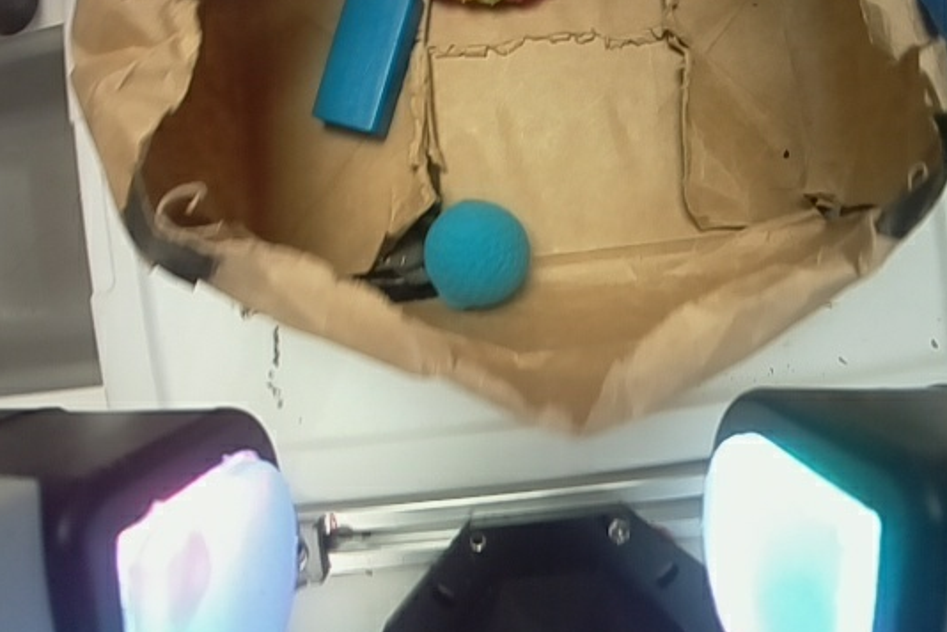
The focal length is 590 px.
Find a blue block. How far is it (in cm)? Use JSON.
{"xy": [375, 34], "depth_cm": 24.0}
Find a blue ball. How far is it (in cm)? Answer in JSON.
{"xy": [477, 249], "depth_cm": 21.9}
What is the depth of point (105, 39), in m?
0.165
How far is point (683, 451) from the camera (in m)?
0.249
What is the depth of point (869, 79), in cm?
21.8
